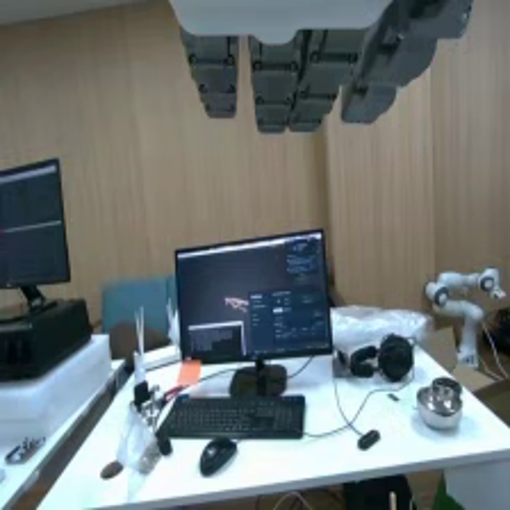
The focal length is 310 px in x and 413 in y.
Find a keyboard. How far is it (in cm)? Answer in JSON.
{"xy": [215, 417], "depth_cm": 97.6}
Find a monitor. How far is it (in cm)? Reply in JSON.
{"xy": [256, 299], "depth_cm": 111.0}
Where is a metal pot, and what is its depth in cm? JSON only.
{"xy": [438, 406], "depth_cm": 83.8}
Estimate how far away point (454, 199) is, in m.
2.85
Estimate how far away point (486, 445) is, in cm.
76.0
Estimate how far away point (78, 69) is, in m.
2.66
